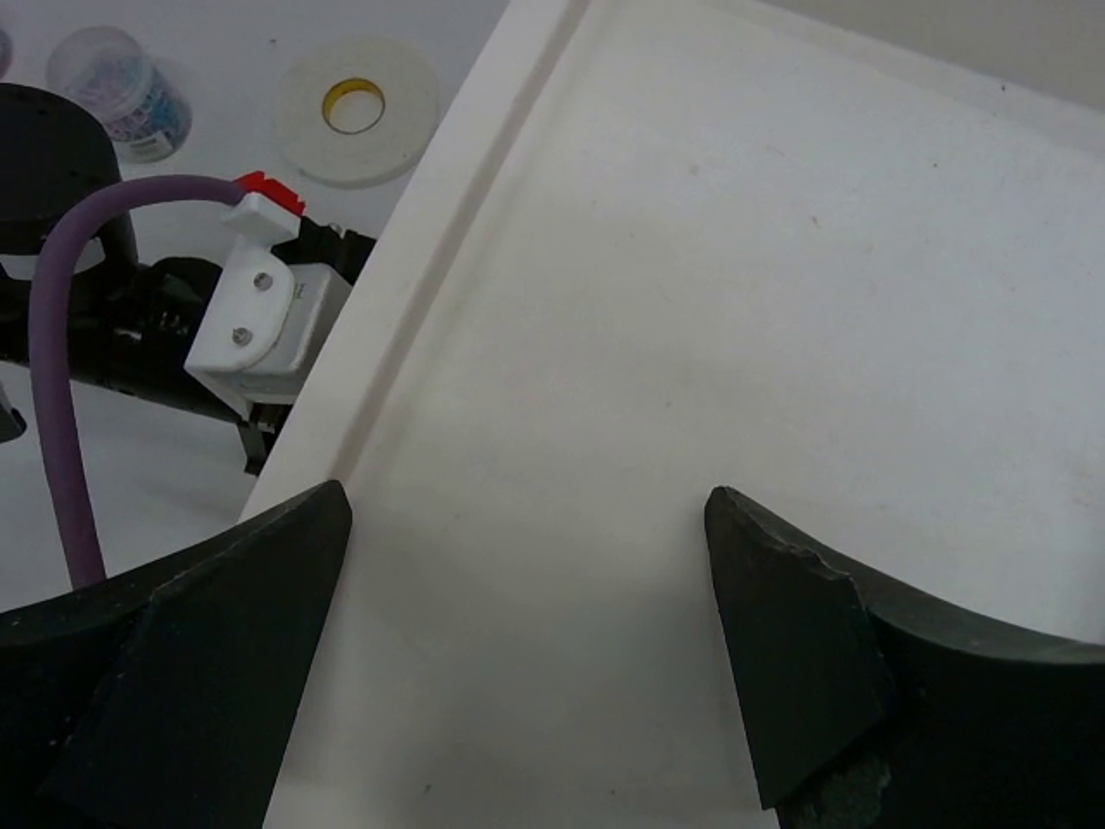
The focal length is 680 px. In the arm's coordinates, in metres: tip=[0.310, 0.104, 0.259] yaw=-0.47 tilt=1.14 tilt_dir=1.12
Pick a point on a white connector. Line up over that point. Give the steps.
White connector: at (259, 311)
Going straight down, the gripper lands at: (524, 500)
Offset right in the picture: about -0.087 m
Offset up in the picture: about 0.063 m
Picture right, in the arm's axes = (cos(yaw), sin(yaw)) = (cos(-0.47), sin(-0.47)) = (0.892, -0.453)
Picture up, in the arm's axes = (-sin(yaw), cos(yaw)) = (0.453, 0.892)
Move = offset right * picture right + offset up * picture up = -0.087 * (0.892, -0.453) + 0.063 * (0.453, 0.892) = (-0.049, 0.096) m
New position = tip + move = (0.310, 0.104) + (-0.049, 0.096) = (0.261, 0.200) m
Distance to move = sqrt((-0.049)^2 + 0.096^2) = 0.108 m
Lined up before the move (within 0.02 m)? 0.108 >= 0.02, so no
